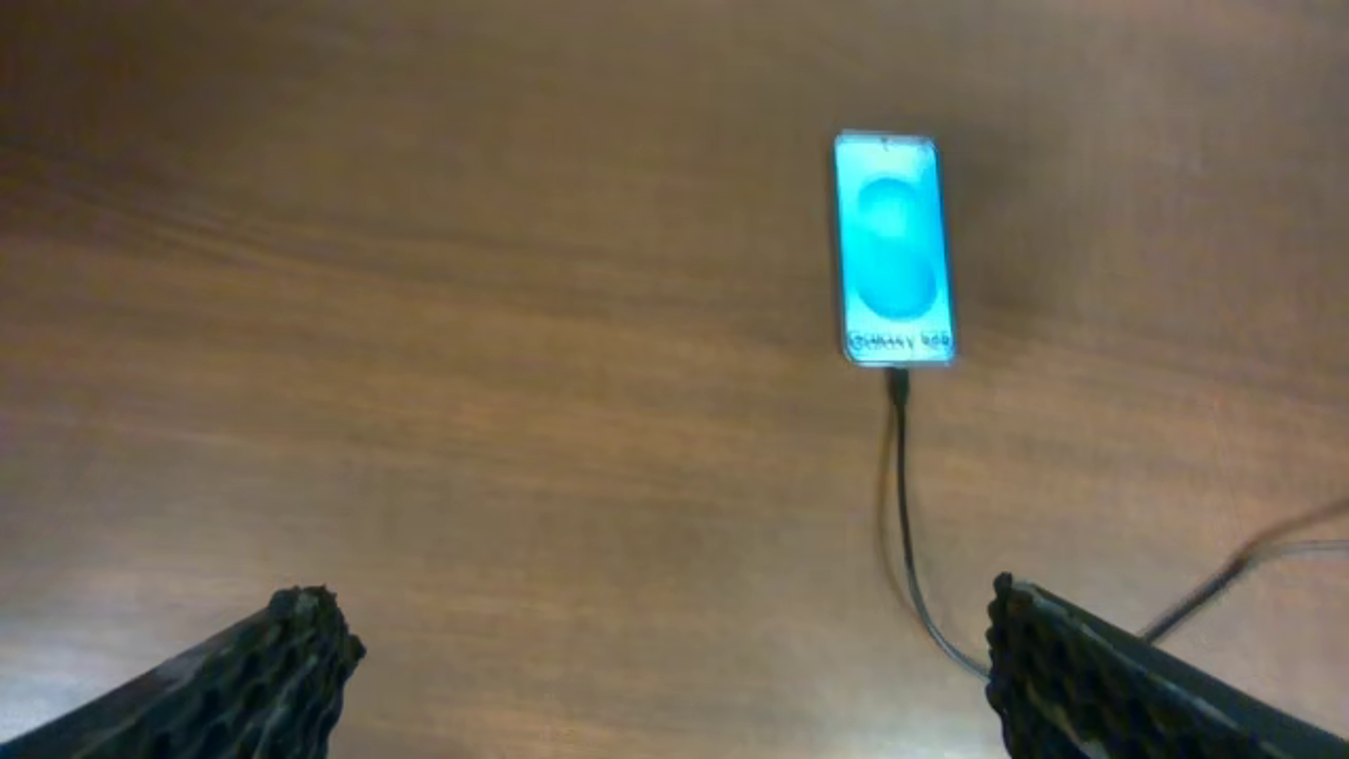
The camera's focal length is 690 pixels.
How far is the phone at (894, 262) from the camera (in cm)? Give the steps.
Actual span ≈ 15.0 cm
Endpoints: (887, 135), (900, 365)
Apparent span = √((900 - 887)² + (365 - 135)²) = 230 px
Depth = focal length · actual span / apparent span = 690 · 15.0 / 230 = 45.0 cm
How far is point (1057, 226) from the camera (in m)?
0.45
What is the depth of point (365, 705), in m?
0.35
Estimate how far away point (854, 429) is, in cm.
41.1
